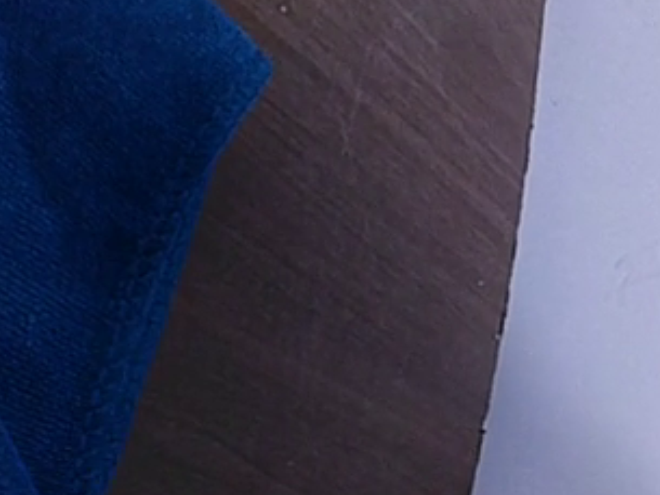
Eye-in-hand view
Q: Estimate the camera's range to pixel (574, 327). Reply in plain English.
A: The range from the camera to pixel (574, 327) is 336mm.
Q: Does pixel (161, 431) fall at a range of less than 88mm from the camera?
A: No
Q: distance from pixel (397, 465) to pixel (278, 439)? Reply in plain English.
A: In the real scene, pixel (397, 465) and pixel (278, 439) are separated by 58mm, point to point.
Q: What's the distance to pixel (598, 390) from the camera position? Reply in plain English.
A: From the lens, pixel (598, 390) is about 318mm away.
